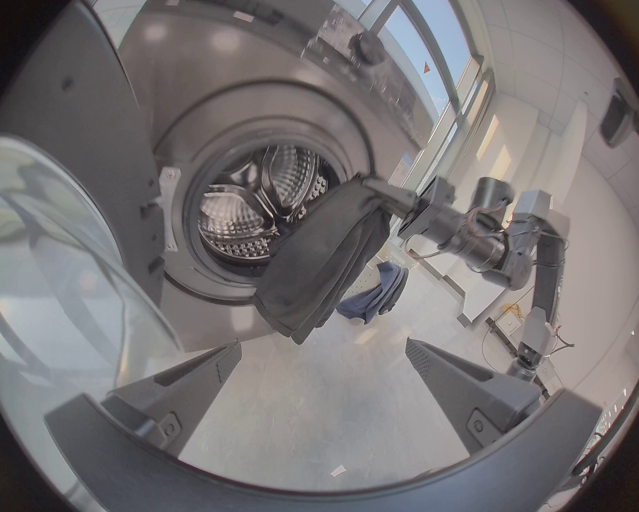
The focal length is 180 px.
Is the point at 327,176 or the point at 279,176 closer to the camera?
the point at 327,176

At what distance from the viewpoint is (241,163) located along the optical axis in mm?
439

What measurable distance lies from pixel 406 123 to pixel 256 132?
0.300 metres

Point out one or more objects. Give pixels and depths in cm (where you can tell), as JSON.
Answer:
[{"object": "blue garment", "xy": [378, 294], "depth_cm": 71.8}, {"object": "open door", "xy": [57, 266]}]

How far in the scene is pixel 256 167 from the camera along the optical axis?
47.4 cm

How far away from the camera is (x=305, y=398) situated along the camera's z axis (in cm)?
47.3

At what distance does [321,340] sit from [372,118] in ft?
2.462

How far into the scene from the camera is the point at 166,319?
29.1 cm

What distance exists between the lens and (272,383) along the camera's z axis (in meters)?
0.472

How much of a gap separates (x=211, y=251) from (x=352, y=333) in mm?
720

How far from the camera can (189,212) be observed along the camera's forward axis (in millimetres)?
211

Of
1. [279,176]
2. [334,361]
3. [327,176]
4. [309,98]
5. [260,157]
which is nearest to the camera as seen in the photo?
[309,98]

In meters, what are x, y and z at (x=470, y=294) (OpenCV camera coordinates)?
(2.044, 0.529, 1.881)

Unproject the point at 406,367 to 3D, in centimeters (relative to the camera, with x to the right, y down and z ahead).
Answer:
(43.9, 56.9, 73.7)

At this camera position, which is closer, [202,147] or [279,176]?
[202,147]

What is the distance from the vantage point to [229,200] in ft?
1.666

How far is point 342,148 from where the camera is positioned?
0.282 meters

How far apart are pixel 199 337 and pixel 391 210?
1.747 ft
